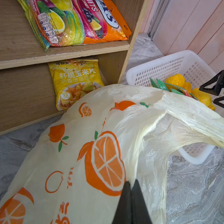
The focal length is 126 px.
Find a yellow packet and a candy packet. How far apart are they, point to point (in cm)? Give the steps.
Yellow packet: pixel (76, 83), depth ≈ 32.8 cm
Candy packet: pixel (79, 21), depth ≈ 19.0 cm
Offset in the image plane ≈ 8.5 cm
Depth offset = 32.8 - 19.0 = 13.8 cm
Distance = √(offset in the image plane² + depth offset²) = √(8.5² + 13.8²) = 16.2 cm
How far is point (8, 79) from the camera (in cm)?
29.7
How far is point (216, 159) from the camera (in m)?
0.42
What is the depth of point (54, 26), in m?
0.17
